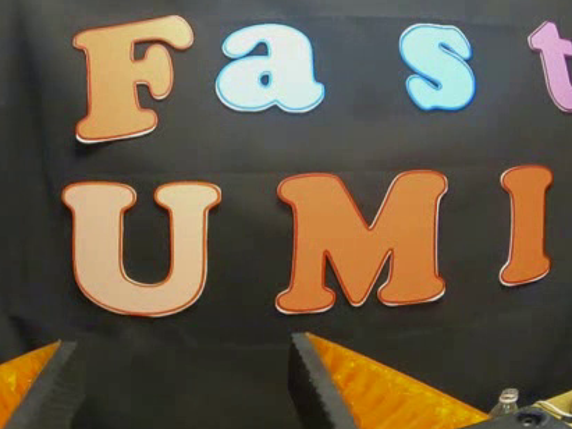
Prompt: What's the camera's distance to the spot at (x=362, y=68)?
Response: Seen from the camera, the spot at (x=362, y=68) lies at a depth of 96.5 cm.

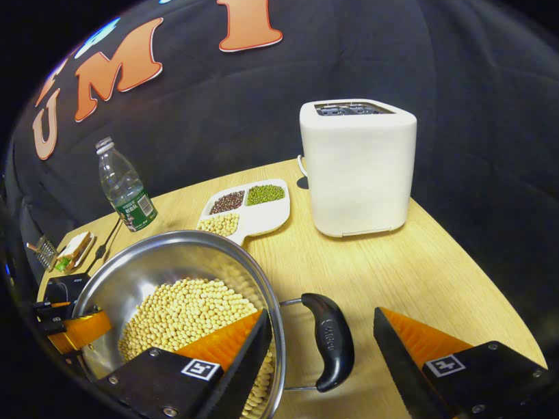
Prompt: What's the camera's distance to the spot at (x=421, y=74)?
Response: Seen from the camera, the spot at (x=421, y=74) lies at a depth of 46.5 cm.

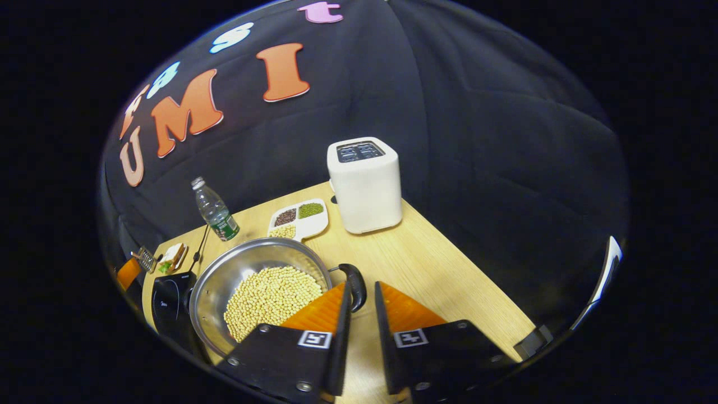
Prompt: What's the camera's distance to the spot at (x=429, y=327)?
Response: Seen from the camera, the spot at (x=429, y=327) lies at a depth of 6.3 cm.

